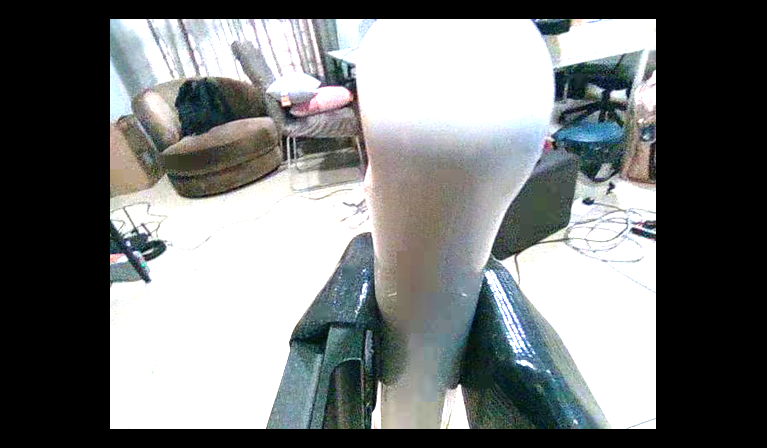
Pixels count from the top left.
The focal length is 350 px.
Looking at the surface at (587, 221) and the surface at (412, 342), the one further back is the surface at (587, 221).
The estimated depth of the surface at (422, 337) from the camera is 2.5 inches.
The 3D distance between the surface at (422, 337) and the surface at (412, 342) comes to 0.1 inches.
